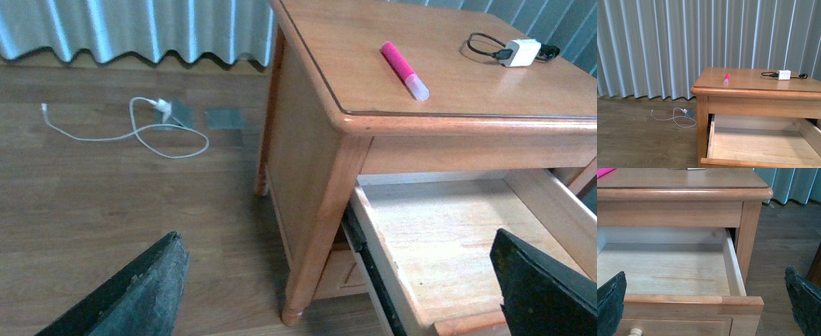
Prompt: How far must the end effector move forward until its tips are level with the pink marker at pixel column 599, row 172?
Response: 37.4 cm.

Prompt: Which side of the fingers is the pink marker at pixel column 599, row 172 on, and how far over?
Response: Left 20.7 cm.

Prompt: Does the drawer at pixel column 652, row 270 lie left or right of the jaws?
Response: Left.

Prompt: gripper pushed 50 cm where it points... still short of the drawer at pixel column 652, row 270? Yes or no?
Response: No.

